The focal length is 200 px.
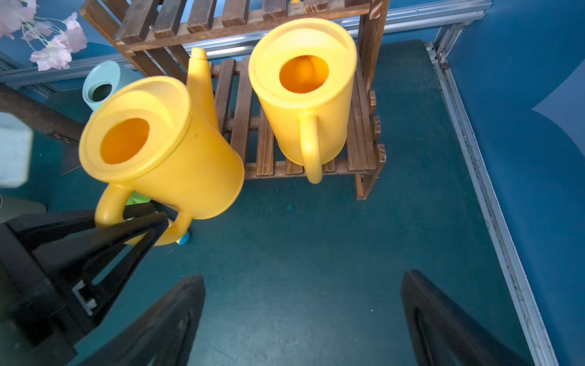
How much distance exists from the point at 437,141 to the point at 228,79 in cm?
41.1

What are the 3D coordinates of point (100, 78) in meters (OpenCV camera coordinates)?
(-0.357, -0.169, 0.382)

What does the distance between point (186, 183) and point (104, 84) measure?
37.4cm

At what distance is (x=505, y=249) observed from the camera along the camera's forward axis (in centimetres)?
33.4

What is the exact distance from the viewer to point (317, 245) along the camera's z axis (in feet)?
1.23

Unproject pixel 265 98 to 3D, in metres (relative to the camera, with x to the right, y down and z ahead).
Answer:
(-0.021, -0.058, 0.166)

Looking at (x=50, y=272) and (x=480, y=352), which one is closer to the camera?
(x=480, y=352)

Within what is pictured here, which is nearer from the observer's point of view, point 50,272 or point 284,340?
point 50,272

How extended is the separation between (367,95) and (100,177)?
30.1 centimetres

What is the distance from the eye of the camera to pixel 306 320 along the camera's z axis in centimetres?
33.7

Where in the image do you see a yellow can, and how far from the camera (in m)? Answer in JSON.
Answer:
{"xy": [165, 148], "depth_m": 0.150}

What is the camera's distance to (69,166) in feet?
1.79

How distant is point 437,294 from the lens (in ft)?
0.24

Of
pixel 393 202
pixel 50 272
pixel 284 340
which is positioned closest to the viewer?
pixel 50 272

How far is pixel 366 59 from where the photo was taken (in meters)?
0.27

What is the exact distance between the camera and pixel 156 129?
0.16 m

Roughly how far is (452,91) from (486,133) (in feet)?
0.36

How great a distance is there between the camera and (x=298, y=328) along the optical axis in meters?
0.34
